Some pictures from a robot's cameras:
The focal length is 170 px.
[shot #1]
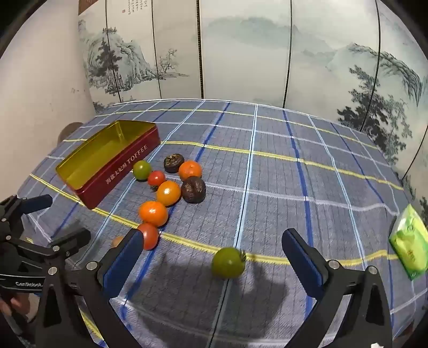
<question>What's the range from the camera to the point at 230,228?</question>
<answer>About 0.218 meters</answer>
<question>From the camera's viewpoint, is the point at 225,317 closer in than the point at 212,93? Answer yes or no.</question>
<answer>Yes</answer>
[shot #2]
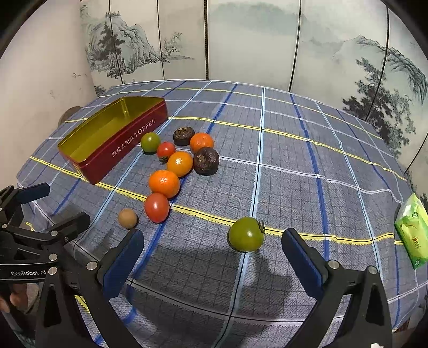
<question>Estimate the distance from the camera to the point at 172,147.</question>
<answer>About 0.250 meters</answer>
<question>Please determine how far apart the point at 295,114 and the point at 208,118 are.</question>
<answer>About 0.243 meters</answer>
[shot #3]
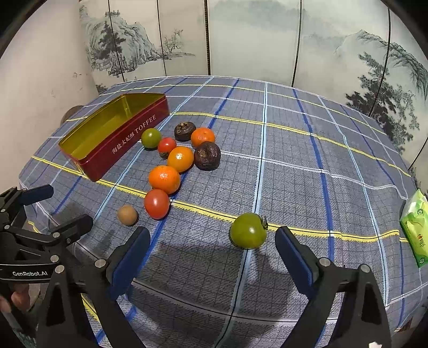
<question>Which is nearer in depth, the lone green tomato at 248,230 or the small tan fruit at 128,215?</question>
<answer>The lone green tomato</answer>
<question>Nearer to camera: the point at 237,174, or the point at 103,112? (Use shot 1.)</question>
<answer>The point at 237,174</answer>
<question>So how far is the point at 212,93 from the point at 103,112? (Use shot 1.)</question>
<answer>About 0.636 meters</answer>
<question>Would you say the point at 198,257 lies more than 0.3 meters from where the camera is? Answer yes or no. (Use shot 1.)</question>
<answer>No</answer>
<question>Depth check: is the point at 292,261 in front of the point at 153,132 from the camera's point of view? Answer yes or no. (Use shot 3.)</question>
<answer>Yes</answer>
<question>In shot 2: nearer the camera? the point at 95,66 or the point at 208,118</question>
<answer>The point at 208,118</answer>
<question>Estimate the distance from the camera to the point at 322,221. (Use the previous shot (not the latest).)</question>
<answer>About 0.184 meters</answer>
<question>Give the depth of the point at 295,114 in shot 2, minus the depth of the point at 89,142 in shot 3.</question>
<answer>0.075 meters</answer>
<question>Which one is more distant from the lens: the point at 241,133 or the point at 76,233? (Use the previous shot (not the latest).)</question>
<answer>The point at 241,133</answer>
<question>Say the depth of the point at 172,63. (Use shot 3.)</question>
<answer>About 0.955 meters</answer>
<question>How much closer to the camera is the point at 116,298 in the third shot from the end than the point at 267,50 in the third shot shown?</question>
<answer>0.486 meters</answer>
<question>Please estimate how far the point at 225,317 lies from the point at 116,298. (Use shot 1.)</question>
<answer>About 0.134 meters</answer>
